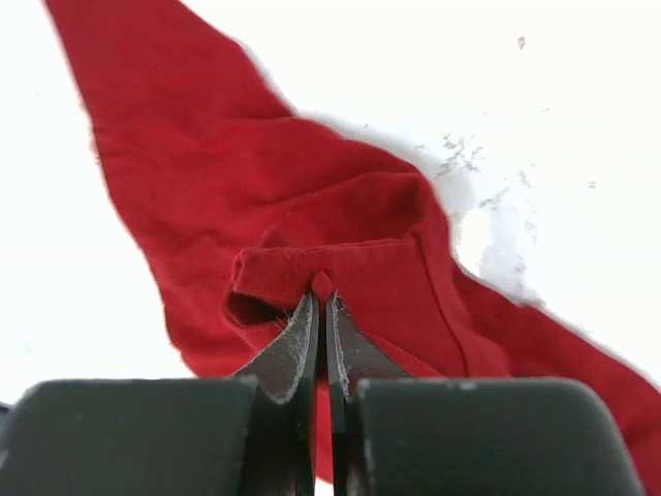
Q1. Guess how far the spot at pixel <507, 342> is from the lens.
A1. about 26.8 centimetres

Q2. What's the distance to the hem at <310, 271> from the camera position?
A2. about 15.0 centimetres

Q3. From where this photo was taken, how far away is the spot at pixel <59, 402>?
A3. about 3.3 centimetres

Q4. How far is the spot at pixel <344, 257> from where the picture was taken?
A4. about 22.5 centimetres

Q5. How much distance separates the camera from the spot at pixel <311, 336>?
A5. about 10.4 centimetres

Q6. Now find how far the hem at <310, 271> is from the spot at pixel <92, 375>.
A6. about 33.2 centimetres

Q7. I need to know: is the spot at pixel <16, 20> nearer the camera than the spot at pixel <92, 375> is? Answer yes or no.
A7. yes

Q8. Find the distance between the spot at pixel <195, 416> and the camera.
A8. about 3.2 centimetres

